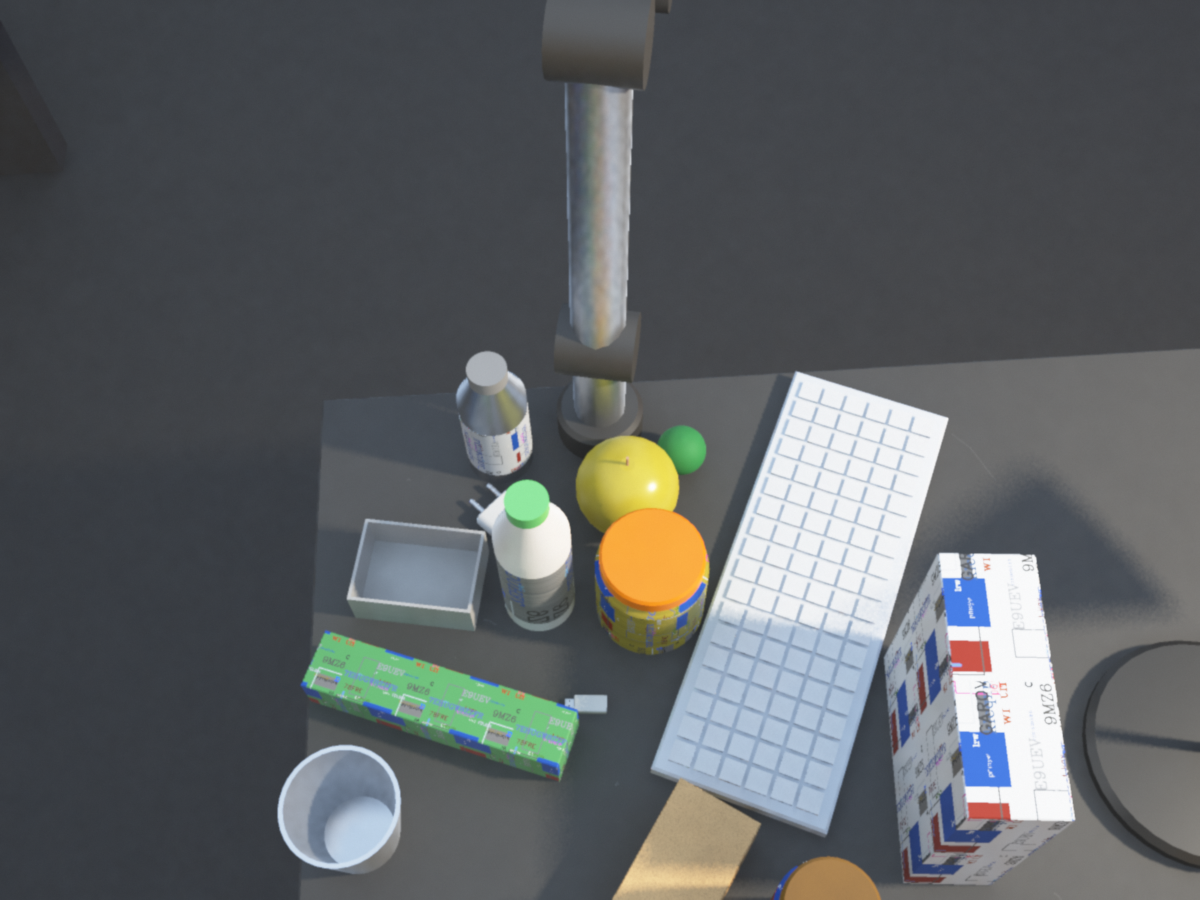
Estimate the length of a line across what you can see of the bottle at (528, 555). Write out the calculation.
True size ≈ 5.2 cm
Edge pixels: (496, 559), (571, 551)
Size in the image = sqrt((571 - 496)^2 + (559 - 551)^2) = 75 px
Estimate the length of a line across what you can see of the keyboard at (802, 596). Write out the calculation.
True size ≈ 12.8 cm
Edge pixels: (724, 569), (886, 627)
Size in the image = sqrt((886 - 724)^2 + (627 - 569)^2) = 172 px
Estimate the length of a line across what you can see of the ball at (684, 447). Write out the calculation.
True size ≈ 3.7 cm
Edge pixels: (671, 428), (697, 467)
Size in the image = sqrt((697 - 671)^2 + (467 - 428)^2) = 47 px
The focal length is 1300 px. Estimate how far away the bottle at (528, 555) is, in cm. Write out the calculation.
Depth = focal length * true size / size in the image = 1300 * 5.2 / 75 = 90.1 cm
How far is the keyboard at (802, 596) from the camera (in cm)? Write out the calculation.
Depth = focal length * true size / size in the image = 1300 * 12.8 / 172 = 96.7 cm
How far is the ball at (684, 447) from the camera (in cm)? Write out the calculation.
Depth = focal length * true size / size in the image = 1300 * 3.7 / 47 = 102.3 cm
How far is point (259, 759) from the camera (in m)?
1.70
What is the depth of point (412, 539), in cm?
101.7
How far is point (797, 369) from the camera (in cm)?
197.7
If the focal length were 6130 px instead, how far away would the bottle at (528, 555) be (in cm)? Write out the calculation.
Depth = focal length * true size / size in the image = 6130 * 5.2 / 75 = 425.0 cm
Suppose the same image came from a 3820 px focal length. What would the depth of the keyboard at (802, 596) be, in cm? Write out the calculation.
Depth = focal length * true size / size in the image = 3820 * 12.8 / 172 = 284.3 cm
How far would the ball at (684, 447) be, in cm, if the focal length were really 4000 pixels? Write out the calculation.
Depth = focal length * true size / size in the image = 4000 * 3.7 / 47 = 314.9 cm
